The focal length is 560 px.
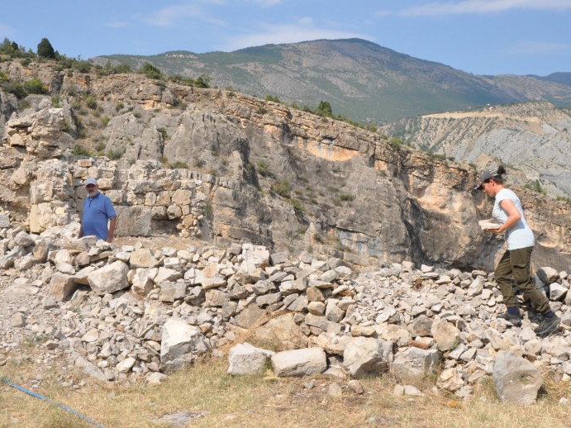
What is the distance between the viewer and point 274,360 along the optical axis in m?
5.24

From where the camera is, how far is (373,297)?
607cm

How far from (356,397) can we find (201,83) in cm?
3399

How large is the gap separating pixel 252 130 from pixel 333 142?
19.5ft

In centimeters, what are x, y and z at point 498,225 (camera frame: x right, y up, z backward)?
(203, -11, -535)

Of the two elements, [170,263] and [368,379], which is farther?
[170,263]

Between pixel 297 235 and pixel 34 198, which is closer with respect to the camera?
pixel 34 198

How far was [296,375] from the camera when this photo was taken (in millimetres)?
5175

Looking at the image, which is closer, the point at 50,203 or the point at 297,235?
the point at 50,203

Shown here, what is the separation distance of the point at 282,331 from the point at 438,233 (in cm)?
3344

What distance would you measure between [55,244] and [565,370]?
6.03 meters

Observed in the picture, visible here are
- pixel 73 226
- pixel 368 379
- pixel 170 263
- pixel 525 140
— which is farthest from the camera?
pixel 525 140

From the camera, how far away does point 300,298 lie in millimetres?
6073

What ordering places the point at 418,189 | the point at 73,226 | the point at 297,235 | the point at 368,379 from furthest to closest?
1. the point at 418,189
2. the point at 297,235
3. the point at 73,226
4. the point at 368,379

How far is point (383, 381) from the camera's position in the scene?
507 centimetres

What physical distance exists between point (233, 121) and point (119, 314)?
27603 mm

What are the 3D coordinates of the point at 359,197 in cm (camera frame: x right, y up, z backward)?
(448, 98, -3433)

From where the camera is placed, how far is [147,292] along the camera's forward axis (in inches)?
256

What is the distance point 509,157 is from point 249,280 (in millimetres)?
75003

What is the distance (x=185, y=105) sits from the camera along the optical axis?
33.0m

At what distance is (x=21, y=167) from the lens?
1254 centimetres

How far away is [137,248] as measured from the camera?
276 inches

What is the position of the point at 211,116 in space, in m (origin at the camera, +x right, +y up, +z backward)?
(-4.04, 5.27, -30.65)
